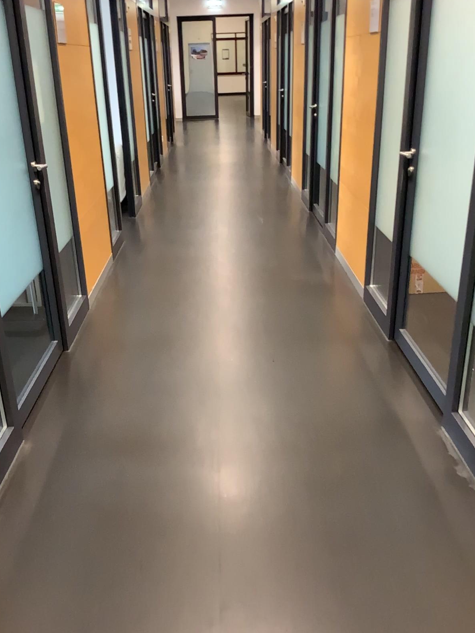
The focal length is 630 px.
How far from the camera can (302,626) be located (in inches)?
69.6

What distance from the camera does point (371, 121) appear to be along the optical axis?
12.3 ft

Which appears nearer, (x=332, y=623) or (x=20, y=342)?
(x=332, y=623)

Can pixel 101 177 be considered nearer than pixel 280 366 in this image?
No

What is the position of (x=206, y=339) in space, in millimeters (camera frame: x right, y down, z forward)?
(-178, 132, 3628)

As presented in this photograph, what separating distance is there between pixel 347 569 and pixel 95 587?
77cm

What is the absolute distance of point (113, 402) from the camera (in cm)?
298

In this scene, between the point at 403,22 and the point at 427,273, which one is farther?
the point at 427,273

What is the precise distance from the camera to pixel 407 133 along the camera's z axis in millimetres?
3611

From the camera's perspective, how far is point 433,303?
403cm

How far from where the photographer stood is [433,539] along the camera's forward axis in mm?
2085

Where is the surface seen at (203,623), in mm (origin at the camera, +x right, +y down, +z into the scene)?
(-96, 869, 1784)

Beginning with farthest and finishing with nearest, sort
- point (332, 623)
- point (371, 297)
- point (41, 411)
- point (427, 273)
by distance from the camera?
point (427, 273) > point (371, 297) > point (41, 411) > point (332, 623)

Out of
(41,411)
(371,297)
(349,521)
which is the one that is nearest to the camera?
(349,521)

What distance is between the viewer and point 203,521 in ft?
7.17

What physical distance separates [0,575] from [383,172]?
2.91 meters

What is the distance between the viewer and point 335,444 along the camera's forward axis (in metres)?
2.62

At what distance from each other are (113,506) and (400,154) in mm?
2506

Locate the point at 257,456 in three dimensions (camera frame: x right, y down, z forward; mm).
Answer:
(79, 563, 2552)

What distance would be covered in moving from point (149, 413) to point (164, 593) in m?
1.07

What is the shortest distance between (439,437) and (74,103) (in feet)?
9.34

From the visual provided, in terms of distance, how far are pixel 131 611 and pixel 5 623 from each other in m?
0.36

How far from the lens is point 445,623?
1.77 m
